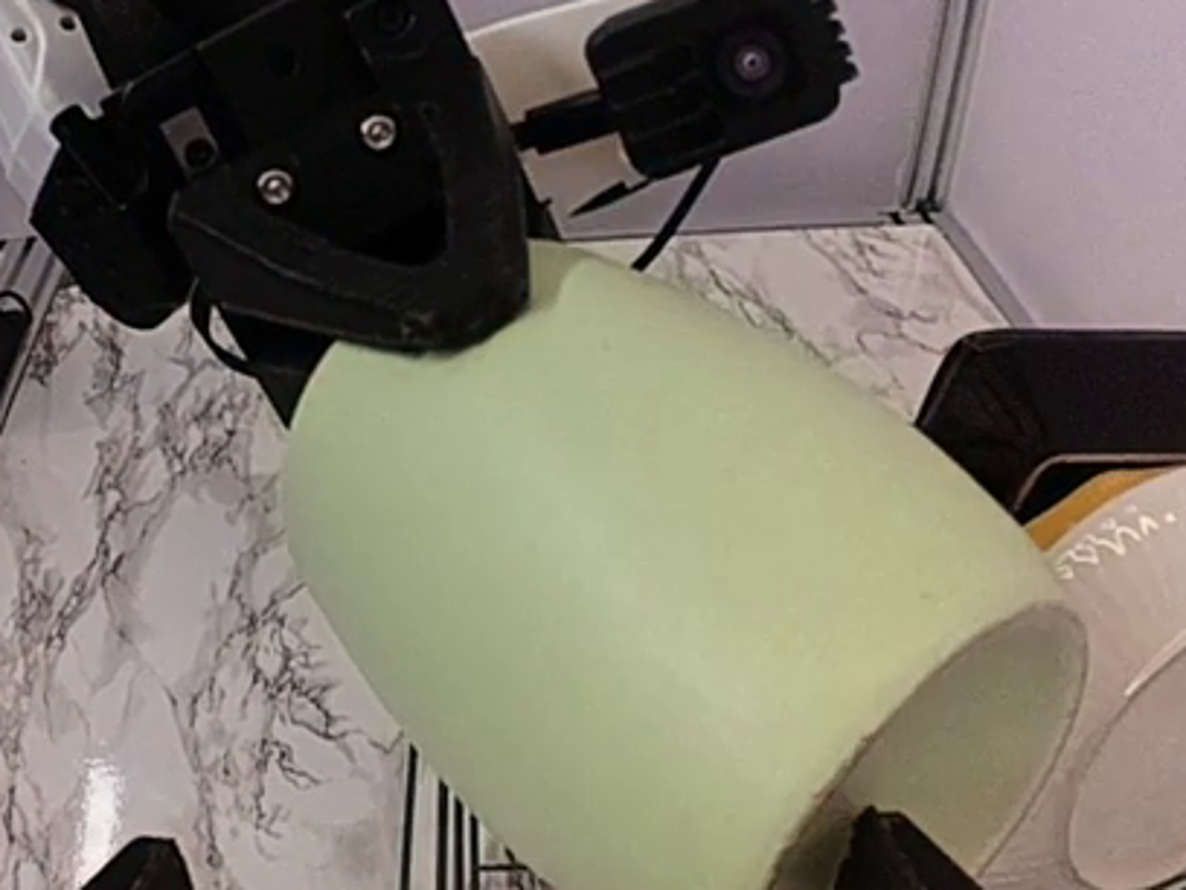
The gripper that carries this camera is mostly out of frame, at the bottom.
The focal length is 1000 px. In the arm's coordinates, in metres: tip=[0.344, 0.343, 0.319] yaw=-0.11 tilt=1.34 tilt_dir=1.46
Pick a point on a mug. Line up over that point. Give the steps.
Mug: at (667, 594)
Spot straight below the gripper: below the image
Gap right in the image ≈ 0.014 m
Gap up in the image ≈ 0.021 m
Image right, in the arm's axes = (cos(yaw), sin(yaw)) = (cos(-0.11), sin(-0.11)) = (0.994, -0.110)
Image up, in the arm's axes = (-sin(yaw), cos(yaw)) = (0.110, 0.994)
Move = gap right × image right + gap up × image up = 0.014 × (0.994, -0.110) + 0.021 × (0.110, 0.994) = (0.016, 0.019) m
Goal = tip + move = (0.344, 0.343) + (0.016, 0.019) = (0.360, 0.362) m
Length of the move = √(0.016² + 0.019²) = 0.025 m
Lined up to begin with (within 0.02 m)? 0.025 ≥ 0.02, so no
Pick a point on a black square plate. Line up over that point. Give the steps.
Black square plate: at (1146, 405)
Spot straight below the gripper: below the image
Gap right in the image ≈ 0.223 m
Gap up in the image ≈ 0.184 m
Image right, in the arm's axes = (cos(yaw), sin(yaw)) = (cos(-0.11), sin(-0.11)) = (0.994, -0.110)
Image up, in the arm's axes = (-sin(yaw), cos(yaw)) = (0.110, 0.994)
Move = gap right × image right + gap up × image up = 0.223 × (0.994, -0.110) + 0.184 × (0.110, 0.994) = (0.242, 0.158) m
Goal = tip + move = (0.344, 0.343) + (0.242, 0.158) = (0.586, 0.501) m
Length of the move = √(0.242² + 0.158²) = 0.289 m
Lined up to begin with (within 0.02 m)? 0.289 ≥ 0.02, so no
